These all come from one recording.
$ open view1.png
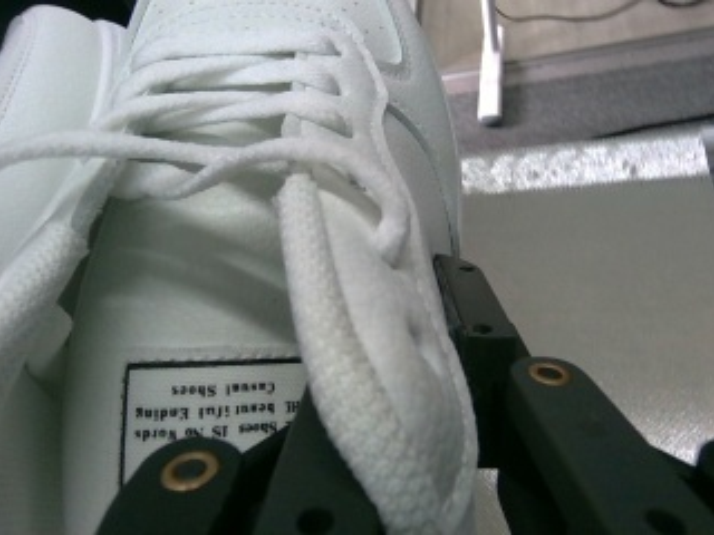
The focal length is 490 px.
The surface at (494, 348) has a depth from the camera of 3.1 inches.
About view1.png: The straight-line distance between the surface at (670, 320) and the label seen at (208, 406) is 6.9 inches.
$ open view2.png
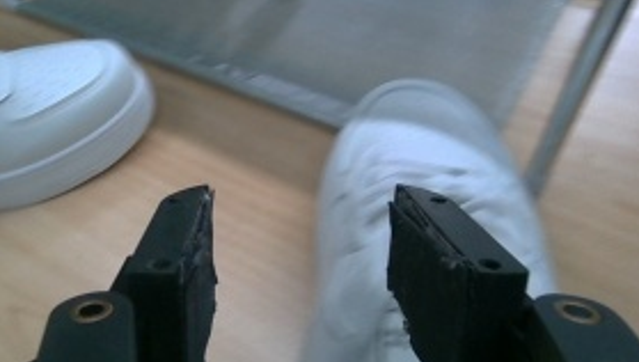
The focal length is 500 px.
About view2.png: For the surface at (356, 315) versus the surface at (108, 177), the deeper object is the surface at (108, 177).
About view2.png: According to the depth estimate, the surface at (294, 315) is 9.7 inches from the camera.
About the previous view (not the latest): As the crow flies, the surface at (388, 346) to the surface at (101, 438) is 2.3 inches.
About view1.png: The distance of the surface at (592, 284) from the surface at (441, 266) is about 4.8 inches.
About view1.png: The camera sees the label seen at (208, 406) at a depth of 3.5 inches.
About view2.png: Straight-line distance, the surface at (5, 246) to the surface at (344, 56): 10.5 inches.
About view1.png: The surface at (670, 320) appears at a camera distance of 7.1 inches.
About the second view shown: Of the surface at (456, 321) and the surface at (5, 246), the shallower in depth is the surface at (456, 321).
